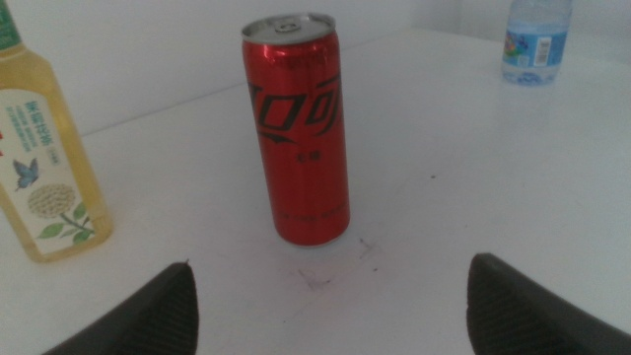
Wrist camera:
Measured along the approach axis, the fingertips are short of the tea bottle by 180 mm.
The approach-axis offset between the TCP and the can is 150 mm.
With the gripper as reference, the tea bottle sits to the left.
